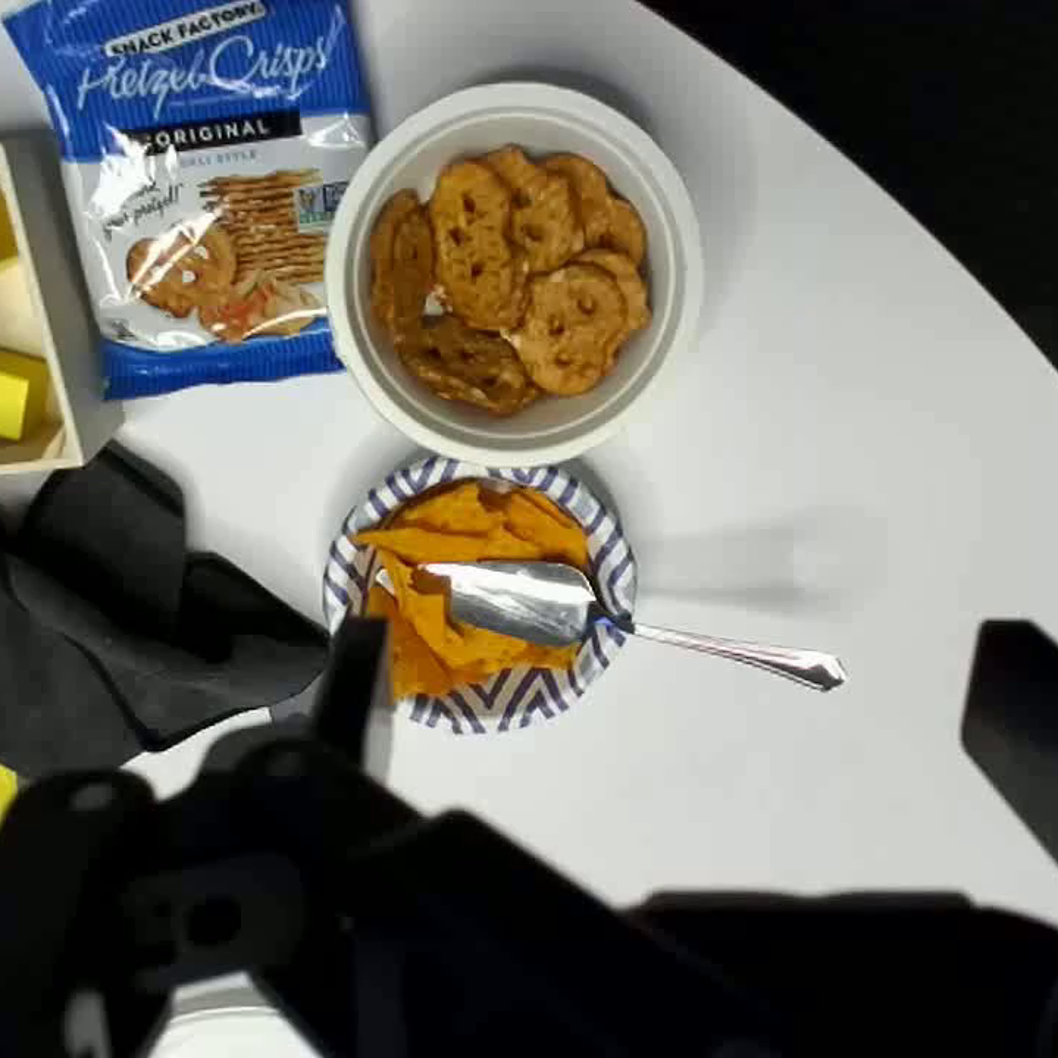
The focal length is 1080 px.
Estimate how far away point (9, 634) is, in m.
0.49
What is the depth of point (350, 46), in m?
0.44
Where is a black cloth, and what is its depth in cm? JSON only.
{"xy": [88, 641], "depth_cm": 49.6}
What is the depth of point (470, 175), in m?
0.44
